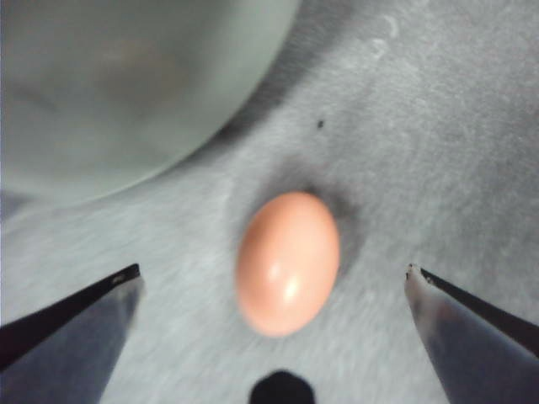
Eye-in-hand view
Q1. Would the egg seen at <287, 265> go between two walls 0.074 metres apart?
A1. yes

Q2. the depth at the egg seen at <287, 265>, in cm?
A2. 15.2 centimetres

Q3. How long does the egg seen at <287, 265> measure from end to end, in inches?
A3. 2.5 inches

